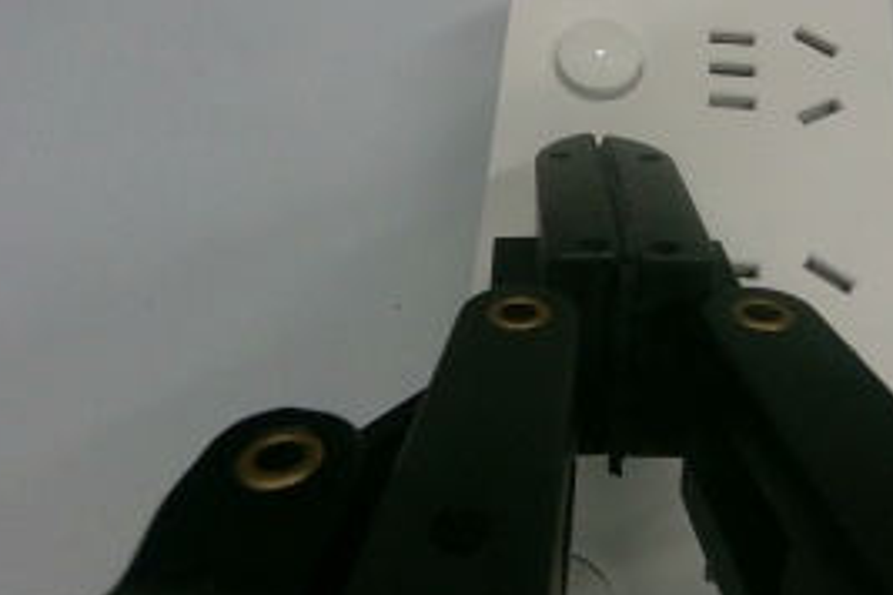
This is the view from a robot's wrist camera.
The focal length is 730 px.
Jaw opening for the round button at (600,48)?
1.4 cm
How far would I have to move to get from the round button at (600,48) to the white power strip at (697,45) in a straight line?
1.7 cm
